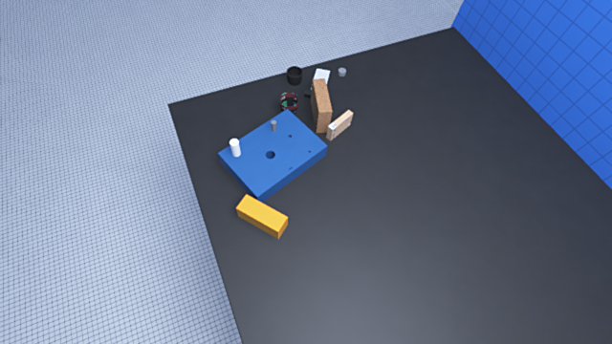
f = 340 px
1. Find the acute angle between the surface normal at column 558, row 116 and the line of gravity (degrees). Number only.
90
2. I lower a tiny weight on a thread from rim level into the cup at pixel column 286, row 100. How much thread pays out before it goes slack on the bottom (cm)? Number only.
5
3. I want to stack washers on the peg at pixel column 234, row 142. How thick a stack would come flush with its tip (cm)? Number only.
5
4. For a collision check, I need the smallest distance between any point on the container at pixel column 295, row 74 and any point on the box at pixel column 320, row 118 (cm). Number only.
7
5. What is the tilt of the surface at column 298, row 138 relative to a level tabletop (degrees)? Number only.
0
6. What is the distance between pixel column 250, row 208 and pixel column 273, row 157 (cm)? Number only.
16
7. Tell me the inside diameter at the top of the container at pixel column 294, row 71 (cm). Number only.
4
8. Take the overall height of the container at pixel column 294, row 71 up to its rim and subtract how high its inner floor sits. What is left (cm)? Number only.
3
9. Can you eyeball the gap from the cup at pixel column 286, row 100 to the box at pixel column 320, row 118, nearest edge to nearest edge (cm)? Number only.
4
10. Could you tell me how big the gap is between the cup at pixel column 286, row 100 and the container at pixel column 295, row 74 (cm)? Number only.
7
